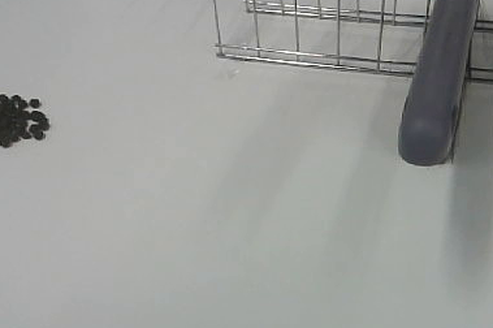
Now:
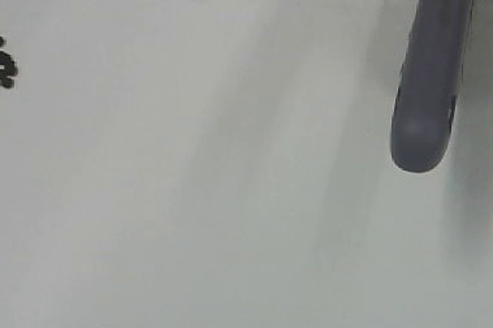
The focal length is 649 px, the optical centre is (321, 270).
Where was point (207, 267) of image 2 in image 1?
[214, 291]
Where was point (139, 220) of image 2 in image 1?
[151, 249]
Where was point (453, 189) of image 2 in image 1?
[452, 231]
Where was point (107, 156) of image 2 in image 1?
[125, 196]
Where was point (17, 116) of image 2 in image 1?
[44, 161]
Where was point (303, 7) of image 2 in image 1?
[314, 87]
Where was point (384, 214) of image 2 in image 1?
[386, 250]
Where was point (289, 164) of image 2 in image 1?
[297, 207]
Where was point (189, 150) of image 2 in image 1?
[203, 193]
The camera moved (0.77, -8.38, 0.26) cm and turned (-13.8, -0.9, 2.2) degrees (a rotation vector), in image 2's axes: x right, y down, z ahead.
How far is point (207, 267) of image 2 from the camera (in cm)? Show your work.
Match in image 1: (214, 291)
Lens distortion: small
Corrected for the turn = (214, 291) rotated by (13.8, 0.9, -2.2) degrees = (220, 137)
Shift in y = 137 - 267 = -130 px
Pixels from centre = 137 - 270 = -133 px
Depth = (focal length * move down - pixels from centre * move ahead) / shift = (649 * (-8.38) - (-133) * 0.26) / (-130) = (-5438.62 - (-34.58)) / (-130) = -5404.04 / (-130) = 41.6 cm
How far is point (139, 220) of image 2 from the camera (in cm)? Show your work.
Match in image 1: (151, 249)
Lens distortion: small
Corrected for the turn = (151, 249) rotated by (13.8, 0.9, -2.2) degrees = (152, 95)
Shift in y = 95 - 220 = -125 px
Pixels from centre = 95 - 270 = -175 px
Depth = (focal length * move down - pixels from centre * move ahead) / shift = (649 * (-8.38) - (-175) * 0.26) / (-125) = (-5438.62 - (-45.5)) / (-125) = -5393.12 / (-125) = 43.1 cm
